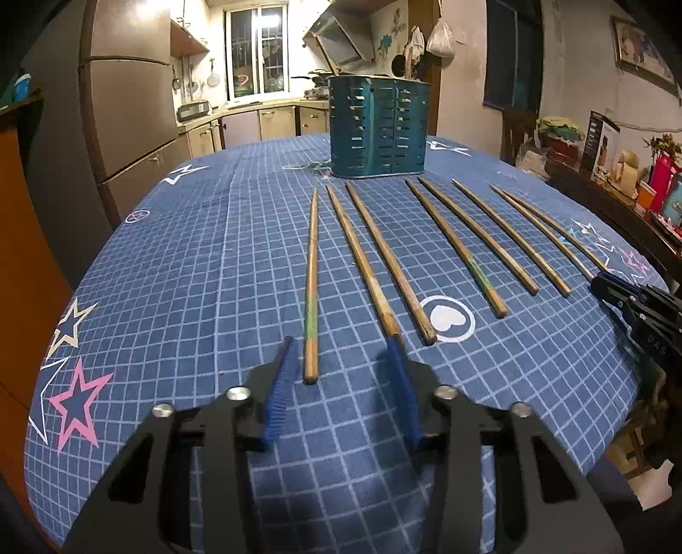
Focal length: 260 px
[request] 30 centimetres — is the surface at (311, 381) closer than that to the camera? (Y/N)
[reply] Y.
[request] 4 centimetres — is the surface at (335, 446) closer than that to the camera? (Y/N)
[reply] N.
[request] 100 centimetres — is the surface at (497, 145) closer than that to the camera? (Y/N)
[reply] N.
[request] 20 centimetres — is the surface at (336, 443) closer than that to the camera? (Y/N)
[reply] Y.
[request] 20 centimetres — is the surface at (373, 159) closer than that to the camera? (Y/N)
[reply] N.
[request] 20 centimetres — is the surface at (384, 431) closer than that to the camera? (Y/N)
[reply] Y.
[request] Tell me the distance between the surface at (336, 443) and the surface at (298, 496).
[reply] 2.9 centimetres.
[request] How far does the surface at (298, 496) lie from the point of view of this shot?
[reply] 7.5 centimetres.
